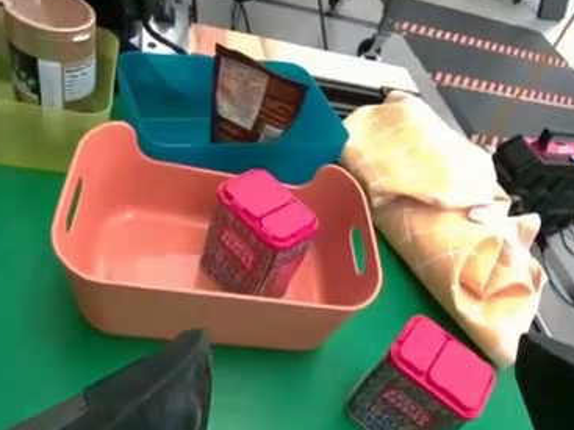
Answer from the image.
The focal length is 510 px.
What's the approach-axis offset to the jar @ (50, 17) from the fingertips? 30.7 cm
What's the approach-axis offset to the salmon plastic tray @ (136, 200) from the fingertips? 29.7 cm
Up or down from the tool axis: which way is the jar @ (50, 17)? up
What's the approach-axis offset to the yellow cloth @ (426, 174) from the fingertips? 38.5 cm
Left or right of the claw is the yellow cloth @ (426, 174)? right
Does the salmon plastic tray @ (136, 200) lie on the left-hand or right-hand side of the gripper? left
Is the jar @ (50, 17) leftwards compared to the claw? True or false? true
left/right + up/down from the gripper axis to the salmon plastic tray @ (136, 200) left: 16.1 cm; down: 3.8 cm
